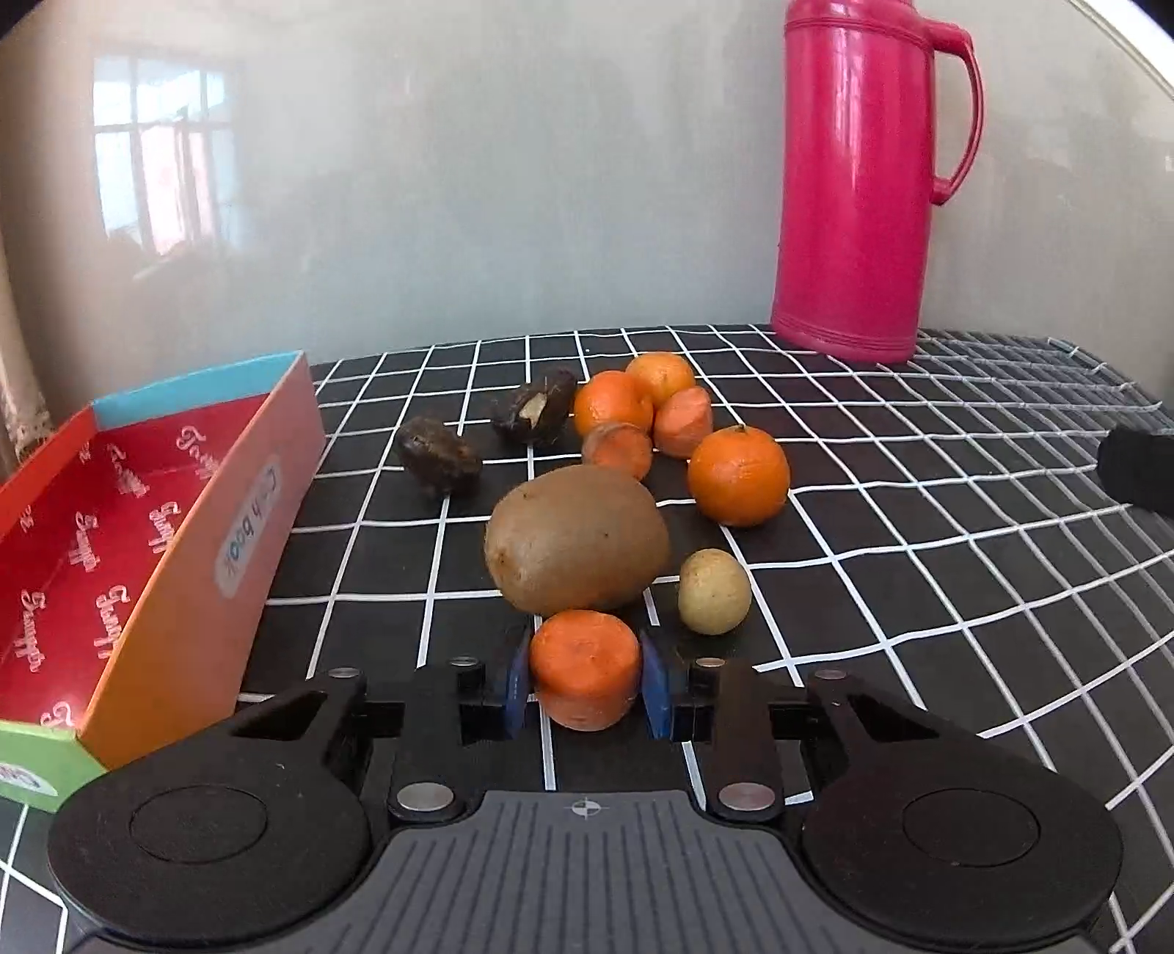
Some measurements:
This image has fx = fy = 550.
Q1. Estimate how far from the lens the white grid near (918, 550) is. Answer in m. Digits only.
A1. 0.205

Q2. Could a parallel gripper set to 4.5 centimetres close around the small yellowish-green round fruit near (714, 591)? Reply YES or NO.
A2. YES

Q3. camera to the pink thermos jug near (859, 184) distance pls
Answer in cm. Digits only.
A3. 31.9

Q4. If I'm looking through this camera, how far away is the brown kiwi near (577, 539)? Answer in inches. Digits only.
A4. 6.1

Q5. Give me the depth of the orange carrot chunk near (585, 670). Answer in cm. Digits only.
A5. 13.1

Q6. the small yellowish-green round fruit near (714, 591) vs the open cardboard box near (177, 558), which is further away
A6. small yellowish-green round fruit

